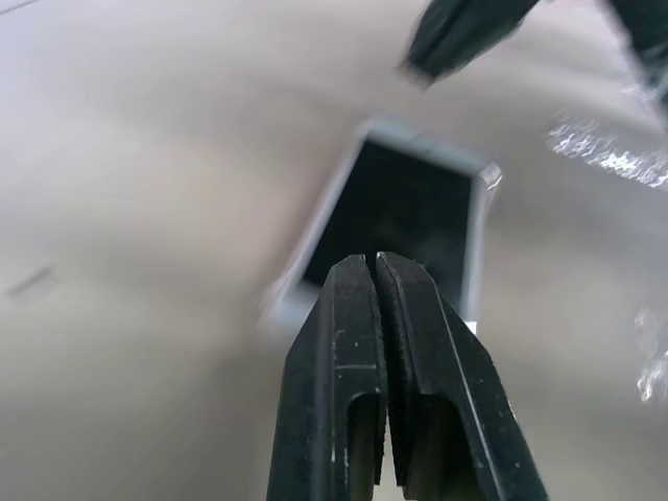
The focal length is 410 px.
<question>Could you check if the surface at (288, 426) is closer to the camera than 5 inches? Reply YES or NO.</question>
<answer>YES</answer>
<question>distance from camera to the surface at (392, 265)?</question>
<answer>3.2 inches</answer>
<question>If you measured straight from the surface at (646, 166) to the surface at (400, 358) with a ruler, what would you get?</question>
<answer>9.6 inches</answer>
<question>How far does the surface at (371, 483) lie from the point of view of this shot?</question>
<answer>2.4 inches</answer>
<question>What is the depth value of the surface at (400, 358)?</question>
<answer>2.5 inches</answer>
